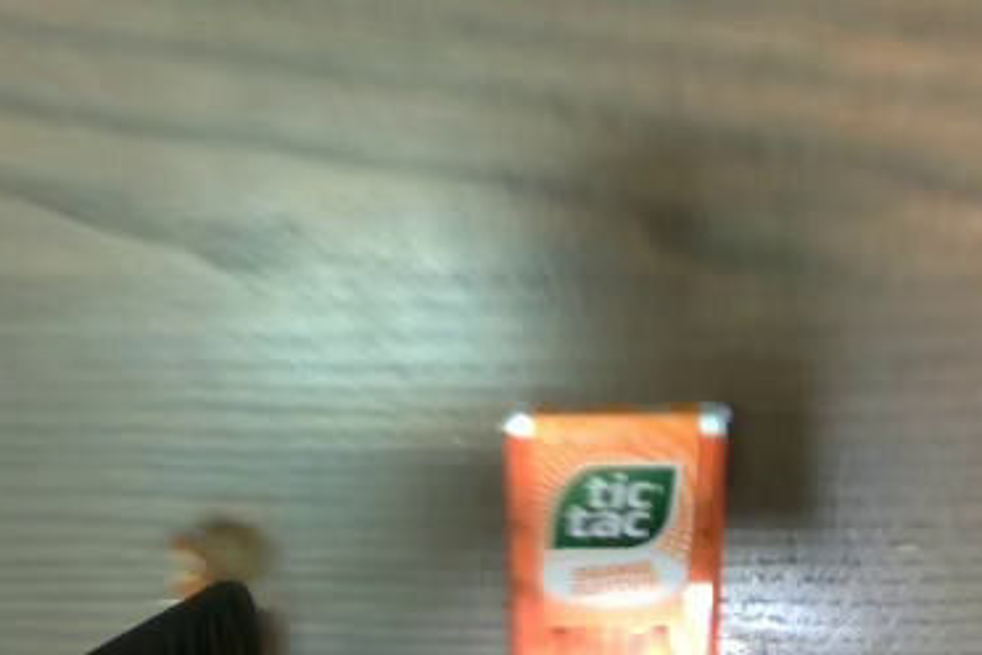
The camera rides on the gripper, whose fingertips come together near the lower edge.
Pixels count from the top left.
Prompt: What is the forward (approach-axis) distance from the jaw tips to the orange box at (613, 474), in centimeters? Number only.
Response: 4.8

